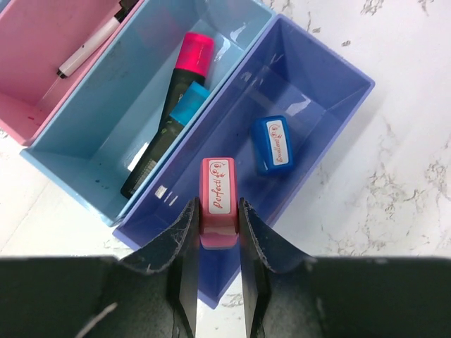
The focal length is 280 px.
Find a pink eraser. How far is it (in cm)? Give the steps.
Position in the image: (218, 174)
Edge pixels: (219, 158), (219, 248)
Span in the image = 248 - 158 = 90 px
True span ≈ 4.8 cm
Distance from the camera = focal length · true span / span in the image = 280 · 4.8 / 90 = 14.9 cm
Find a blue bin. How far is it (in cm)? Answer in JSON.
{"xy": [290, 77], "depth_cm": 22.4}
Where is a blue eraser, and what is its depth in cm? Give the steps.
Position in the image: (270, 134)
Edge pixels: (267, 117), (277, 173)
Span in the image = √((277 - 267)² + (173 - 117)²) = 57 px
True span ≈ 3.7 cm
Distance from the camera = focal length · true span / span in the image = 280 · 3.7 / 57 = 18.2 cm
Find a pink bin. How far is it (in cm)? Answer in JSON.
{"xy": [41, 31], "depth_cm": 20.7}
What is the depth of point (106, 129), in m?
0.229
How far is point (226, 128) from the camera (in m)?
0.234
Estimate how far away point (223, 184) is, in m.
0.136
